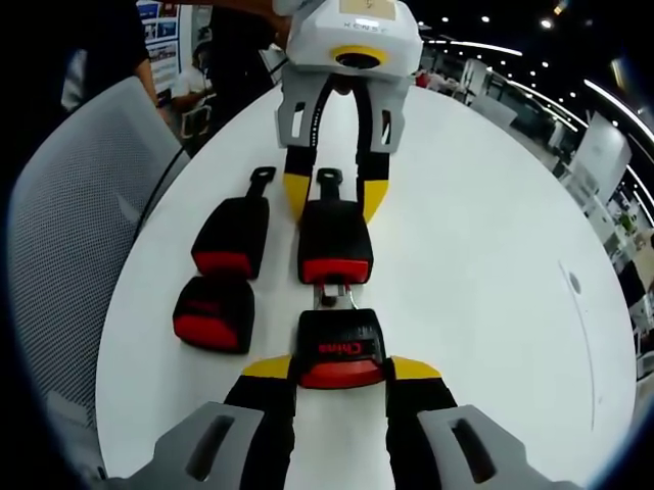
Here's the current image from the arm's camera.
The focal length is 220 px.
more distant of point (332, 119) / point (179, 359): point (332, 119)
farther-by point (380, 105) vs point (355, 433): 1.5 inches
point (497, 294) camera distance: 6.7 inches
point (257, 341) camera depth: 5.2 inches
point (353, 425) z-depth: 4.1 inches
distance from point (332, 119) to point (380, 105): 11.7 inches
